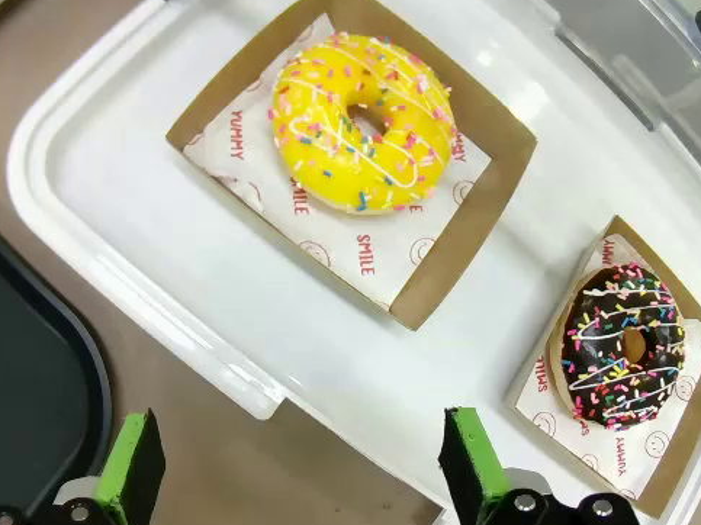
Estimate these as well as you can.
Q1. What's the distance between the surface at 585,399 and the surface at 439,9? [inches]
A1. 9.7 inches

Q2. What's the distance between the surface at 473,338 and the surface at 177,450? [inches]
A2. 6.3 inches

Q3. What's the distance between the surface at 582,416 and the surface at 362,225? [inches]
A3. 6.2 inches

